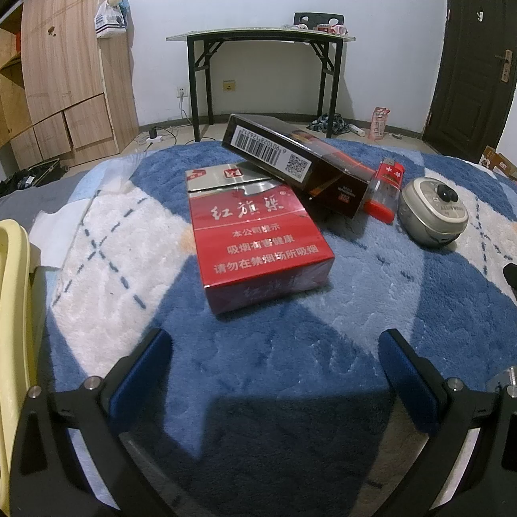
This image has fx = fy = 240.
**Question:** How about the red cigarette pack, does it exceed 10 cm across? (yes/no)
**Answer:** No.

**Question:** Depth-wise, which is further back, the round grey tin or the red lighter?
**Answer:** red lighter

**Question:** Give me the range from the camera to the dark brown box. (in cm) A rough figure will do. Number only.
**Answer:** 13

